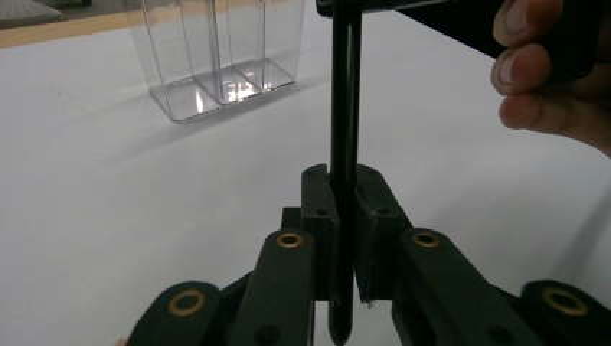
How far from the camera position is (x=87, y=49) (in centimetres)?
31.0

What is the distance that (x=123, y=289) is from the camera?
16.0cm

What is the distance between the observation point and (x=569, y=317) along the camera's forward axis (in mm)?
53

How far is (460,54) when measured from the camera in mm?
398

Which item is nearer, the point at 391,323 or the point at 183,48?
the point at 391,323

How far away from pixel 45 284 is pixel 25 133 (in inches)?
5.17

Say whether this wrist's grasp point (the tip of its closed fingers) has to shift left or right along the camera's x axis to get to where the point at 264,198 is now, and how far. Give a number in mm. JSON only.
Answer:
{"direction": "left", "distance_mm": 37}

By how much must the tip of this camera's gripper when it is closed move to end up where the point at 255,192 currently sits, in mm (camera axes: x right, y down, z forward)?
(-44, 7, 99)

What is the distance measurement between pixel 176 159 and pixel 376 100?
0.191 metres

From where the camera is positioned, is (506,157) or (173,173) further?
(506,157)

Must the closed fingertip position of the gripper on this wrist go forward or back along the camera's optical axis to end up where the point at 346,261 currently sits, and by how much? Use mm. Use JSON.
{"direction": "back", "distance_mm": 21}

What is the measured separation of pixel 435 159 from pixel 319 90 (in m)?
0.127

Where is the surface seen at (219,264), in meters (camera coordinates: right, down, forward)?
(-0.047, 0.052, 0.174)

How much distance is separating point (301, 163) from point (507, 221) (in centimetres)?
15.1

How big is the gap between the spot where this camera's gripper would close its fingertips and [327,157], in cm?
13.0

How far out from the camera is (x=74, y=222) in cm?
18.2

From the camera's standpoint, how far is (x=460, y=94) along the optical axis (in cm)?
32.9

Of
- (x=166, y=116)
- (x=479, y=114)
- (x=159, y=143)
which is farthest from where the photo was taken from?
(x=479, y=114)

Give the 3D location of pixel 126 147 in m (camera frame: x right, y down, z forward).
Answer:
(-0.130, -0.018, 0.227)

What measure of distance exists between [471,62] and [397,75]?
0.121m

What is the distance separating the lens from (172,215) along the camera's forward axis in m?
0.192

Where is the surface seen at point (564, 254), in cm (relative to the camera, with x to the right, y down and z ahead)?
(17.0, 5.4, 20.2)

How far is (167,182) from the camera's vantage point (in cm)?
20.9

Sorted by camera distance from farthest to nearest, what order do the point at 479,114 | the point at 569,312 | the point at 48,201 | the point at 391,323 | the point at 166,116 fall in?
1. the point at 479,114
2. the point at 166,116
3. the point at 48,201
4. the point at 391,323
5. the point at 569,312

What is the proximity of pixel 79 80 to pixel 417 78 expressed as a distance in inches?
13.07

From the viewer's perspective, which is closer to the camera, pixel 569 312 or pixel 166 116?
pixel 569 312

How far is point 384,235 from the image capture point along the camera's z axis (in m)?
0.077
